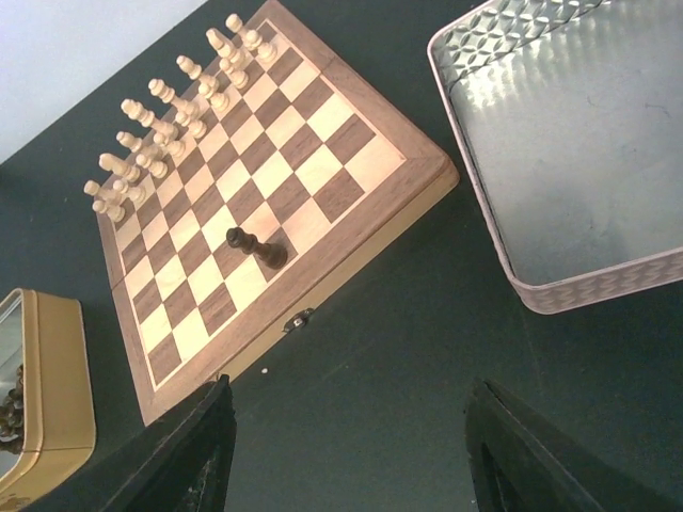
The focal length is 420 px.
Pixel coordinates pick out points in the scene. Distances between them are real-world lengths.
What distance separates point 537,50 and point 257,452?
320 mm

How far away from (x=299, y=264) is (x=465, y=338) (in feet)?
0.379

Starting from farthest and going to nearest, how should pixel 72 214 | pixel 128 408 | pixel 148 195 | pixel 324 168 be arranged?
1. pixel 72 214
2. pixel 148 195
3. pixel 128 408
4. pixel 324 168

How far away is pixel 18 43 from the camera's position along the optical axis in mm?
585

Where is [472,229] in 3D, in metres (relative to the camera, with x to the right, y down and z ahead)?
(0.081, -0.017, 0.252)

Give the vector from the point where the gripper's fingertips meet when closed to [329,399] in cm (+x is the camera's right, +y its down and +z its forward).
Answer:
(-0.8, 5.7, 16.9)

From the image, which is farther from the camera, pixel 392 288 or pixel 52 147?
pixel 52 147

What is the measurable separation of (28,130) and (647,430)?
0.919 meters

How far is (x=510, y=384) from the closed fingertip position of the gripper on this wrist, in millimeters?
151

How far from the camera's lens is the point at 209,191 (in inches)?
13.94

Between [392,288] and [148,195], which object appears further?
[148,195]

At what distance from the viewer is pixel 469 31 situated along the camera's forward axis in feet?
0.831

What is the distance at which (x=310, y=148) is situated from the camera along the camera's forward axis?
12.13 inches

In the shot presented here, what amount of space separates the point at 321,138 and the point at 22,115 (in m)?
0.666

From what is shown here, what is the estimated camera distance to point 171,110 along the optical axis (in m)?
0.432

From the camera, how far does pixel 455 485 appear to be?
0.213m

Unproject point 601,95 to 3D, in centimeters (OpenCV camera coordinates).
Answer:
(15.0, -9.2, 23.4)

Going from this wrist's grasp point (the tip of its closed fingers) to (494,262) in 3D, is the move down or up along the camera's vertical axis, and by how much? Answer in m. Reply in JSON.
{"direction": "up", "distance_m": 0.030}

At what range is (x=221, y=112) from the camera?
0.384 m

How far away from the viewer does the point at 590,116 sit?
23.3cm

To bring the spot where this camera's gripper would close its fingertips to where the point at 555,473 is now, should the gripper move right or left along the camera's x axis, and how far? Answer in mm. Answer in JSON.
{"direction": "right", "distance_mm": 27}

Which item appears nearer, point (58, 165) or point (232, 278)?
point (232, 278)

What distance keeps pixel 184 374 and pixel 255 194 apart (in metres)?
0.144

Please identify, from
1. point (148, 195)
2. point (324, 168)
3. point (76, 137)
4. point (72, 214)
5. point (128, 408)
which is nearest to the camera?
point (324, 168)

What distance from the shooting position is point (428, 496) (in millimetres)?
218

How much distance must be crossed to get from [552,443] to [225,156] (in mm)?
342

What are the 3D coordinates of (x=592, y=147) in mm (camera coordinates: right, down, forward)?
(141, -60, 228)
